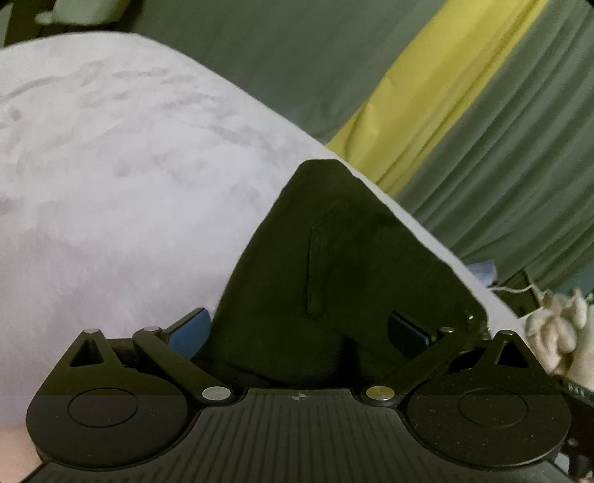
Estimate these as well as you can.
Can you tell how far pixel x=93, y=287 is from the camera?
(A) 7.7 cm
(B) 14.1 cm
B
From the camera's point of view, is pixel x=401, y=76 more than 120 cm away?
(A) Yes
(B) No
B
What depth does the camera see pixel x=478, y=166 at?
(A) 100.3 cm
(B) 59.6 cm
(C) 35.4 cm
A
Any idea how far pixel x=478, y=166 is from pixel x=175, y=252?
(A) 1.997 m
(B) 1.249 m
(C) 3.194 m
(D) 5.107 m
B
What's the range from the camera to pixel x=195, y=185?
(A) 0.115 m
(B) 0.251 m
B
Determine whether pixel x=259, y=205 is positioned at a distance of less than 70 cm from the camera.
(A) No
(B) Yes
B
